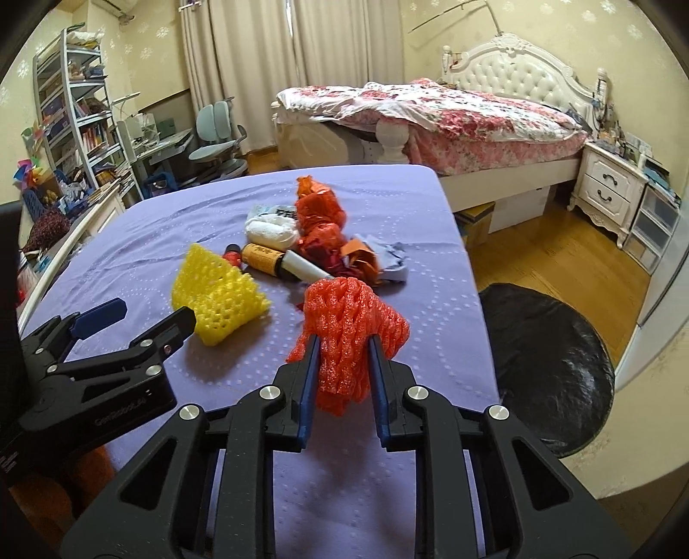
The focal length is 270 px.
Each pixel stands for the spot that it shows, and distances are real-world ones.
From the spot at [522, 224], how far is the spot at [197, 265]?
161.8 centimetres
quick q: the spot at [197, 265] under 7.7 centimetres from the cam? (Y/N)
N
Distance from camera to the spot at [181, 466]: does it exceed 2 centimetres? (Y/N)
Y
